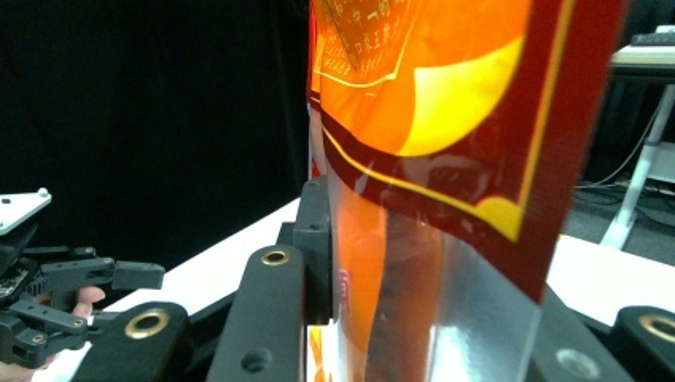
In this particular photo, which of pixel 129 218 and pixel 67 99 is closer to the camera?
pixel 67 99

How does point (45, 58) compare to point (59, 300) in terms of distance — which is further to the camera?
point (45, 58)

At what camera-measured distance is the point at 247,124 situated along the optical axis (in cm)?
128.3

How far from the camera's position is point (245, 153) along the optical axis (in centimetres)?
129.4

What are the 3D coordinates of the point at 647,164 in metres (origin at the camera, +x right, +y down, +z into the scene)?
(1.181, -0.099, 1.307)

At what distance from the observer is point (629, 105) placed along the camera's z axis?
1525mm

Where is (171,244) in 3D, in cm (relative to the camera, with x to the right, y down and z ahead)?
(-55.1, 17.9, 114.6)

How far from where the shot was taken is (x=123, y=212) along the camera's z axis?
1.032 m

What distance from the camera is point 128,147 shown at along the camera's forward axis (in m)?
1.009

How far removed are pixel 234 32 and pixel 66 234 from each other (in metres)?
0.807

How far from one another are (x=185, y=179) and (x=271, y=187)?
13.81 inches

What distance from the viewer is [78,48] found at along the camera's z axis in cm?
87.9

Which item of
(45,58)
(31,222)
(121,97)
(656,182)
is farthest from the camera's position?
(656,182)

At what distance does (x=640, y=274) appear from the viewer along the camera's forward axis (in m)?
0.370

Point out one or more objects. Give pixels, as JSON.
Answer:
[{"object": "bag", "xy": [430, 102]}]

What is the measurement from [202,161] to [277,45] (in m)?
0.522

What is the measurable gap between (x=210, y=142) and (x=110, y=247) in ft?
1.459

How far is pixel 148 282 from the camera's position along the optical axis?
0.312 metres
